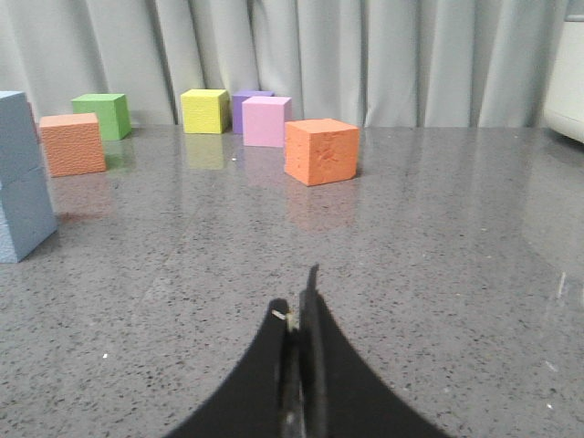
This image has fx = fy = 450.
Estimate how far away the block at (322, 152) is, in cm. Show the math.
Physical span: about 8.2 cm
Edges: (286, 152), (358, 152)
Span in the image = 358 - 286 = 72 px
Distance from the camera = focal length * physical span / span in the image = 450 * 8.2 / 72 = 51.2 cm
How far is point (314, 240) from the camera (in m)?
0.375
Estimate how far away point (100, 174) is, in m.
0.533
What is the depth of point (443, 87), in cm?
73.5
